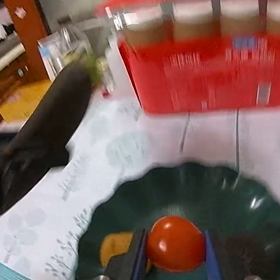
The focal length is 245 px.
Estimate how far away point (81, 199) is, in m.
0.330
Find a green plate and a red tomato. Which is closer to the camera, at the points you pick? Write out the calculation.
Green plate: pixel (262, 216), depth ≈ 25.3 cm
Red tomato: pixel (174, 243), depth ≈ 10.5 cm
Comparison: 10.5 < 25.3
Closer: red tomato
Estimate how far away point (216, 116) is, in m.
0.401
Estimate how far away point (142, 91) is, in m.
0.381
